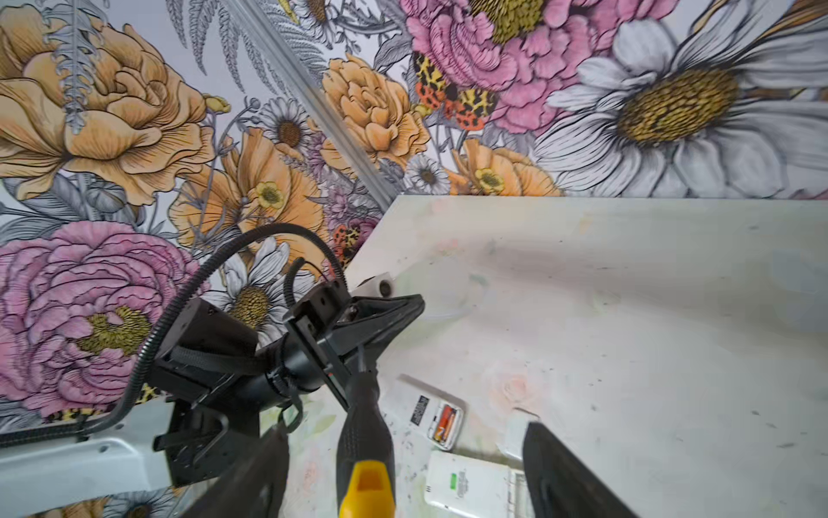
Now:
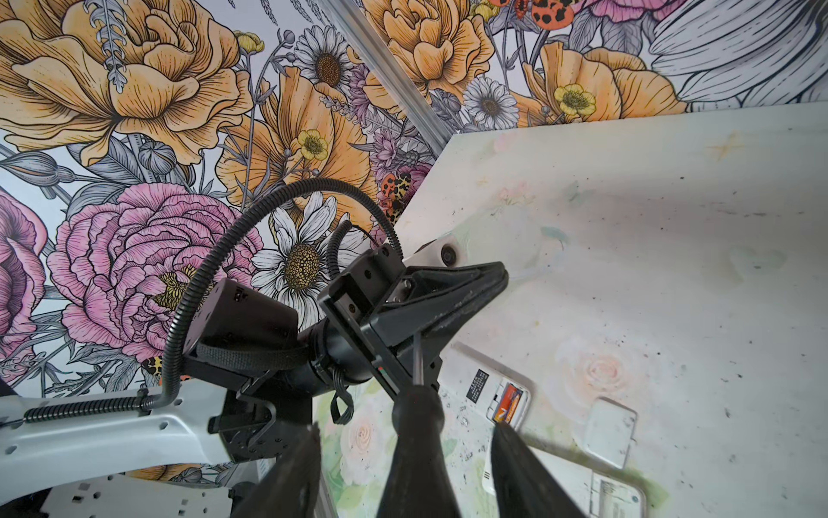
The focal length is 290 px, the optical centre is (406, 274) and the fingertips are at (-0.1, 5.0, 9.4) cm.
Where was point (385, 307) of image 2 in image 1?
[336, 325]
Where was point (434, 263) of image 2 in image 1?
[373, 294]
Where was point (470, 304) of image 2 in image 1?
[399, 323]
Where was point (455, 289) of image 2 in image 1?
[389, 312]
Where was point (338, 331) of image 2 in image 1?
[297, 345]
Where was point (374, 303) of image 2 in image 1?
[327, 323]
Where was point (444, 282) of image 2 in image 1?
[382, 308]
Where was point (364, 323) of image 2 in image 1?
[319, 338]
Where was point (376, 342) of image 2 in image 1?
[328, 353]
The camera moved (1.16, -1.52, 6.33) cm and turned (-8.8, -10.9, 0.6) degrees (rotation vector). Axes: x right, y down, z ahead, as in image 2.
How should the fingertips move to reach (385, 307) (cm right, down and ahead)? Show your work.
In image 1: (336, 325)
Lens distortion: small, but non-square pixels can throw off triangulation
Depth ≈ 17.9 cm
Right of the camera = (x - centre x) · depth / focal length = (385 - 406) · 17.9 / 290 = -1.3 cm
Down from the camera = (y - centre y) · depth / focal length = (307 - 274) · 17.9 / 290 = 2.0 cm
Offset = (right, down, depth) - fingertips = (-1.3, 2.0, 17.9) - (-0.1, 5.0, 9.4) = (-1.2, -3.0, 8.5) cm
Between the fingers? no
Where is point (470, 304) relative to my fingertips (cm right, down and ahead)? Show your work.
In image 1: (399, 323)
Lens distortion: small, but non-square pixels can throw off triangulation
Depth ≈ 16.5 cm
Right of the camera = (x - centre x) · depth / focal length = (470 - 406) · 16.5 / 290 = 3.6 cm
Down from the camera = (y - centre y) · depth / focal length = (304 - 274) · 16.5 / 290 = 1.7 cm
Offset = (right, down, depth) - fingertips = (3.6, 1.7, 16.5) - (-0.1, 5.0, 9.4) = (3.7, -3.3, 7.1) cm
Between the fingers? no
